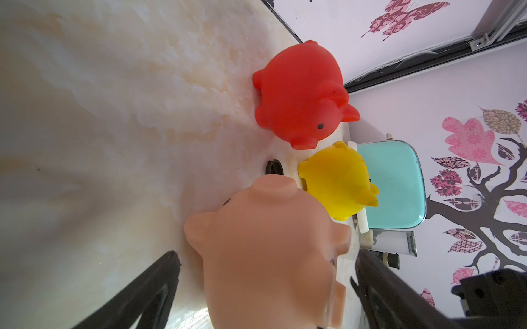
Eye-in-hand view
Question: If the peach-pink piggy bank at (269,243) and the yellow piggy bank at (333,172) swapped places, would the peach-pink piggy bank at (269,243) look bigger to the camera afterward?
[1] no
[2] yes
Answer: [1]

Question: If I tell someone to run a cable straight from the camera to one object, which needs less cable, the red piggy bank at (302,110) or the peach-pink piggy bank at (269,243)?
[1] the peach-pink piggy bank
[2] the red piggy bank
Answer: [1]

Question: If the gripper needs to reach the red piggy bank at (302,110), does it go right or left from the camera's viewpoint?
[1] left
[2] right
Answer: [2]

